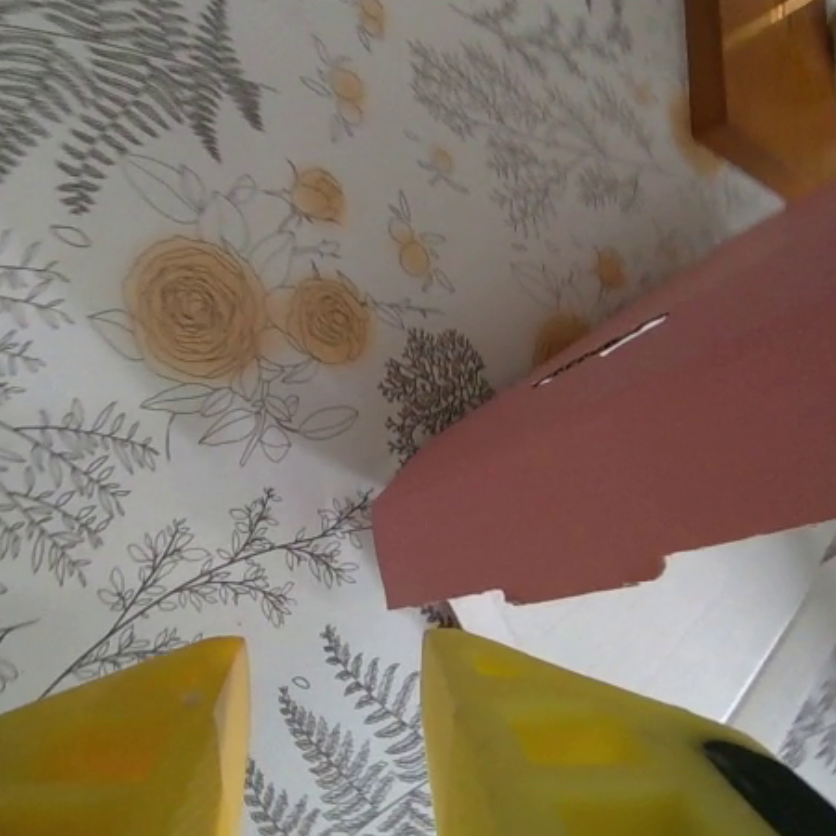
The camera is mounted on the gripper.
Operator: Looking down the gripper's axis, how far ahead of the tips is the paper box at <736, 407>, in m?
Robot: Roughly 0.028 meters.
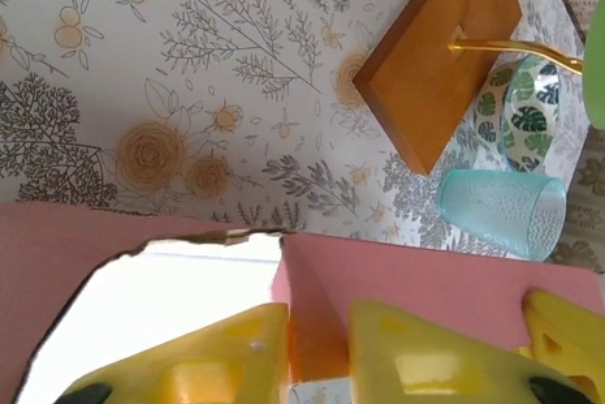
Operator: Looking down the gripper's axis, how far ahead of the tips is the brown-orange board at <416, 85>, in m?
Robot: Roughly 0.328 meters.
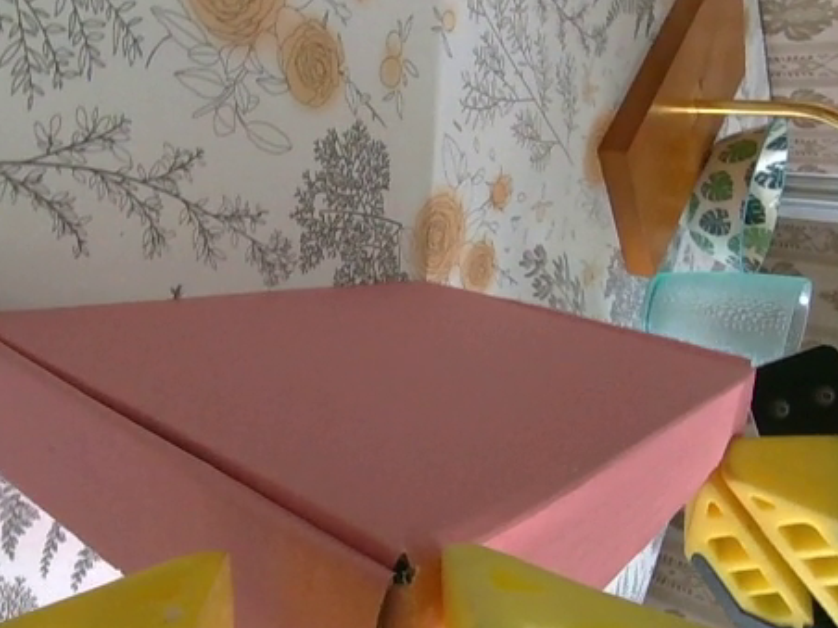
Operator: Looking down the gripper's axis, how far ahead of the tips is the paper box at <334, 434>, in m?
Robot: Roughly 0.032 meters.
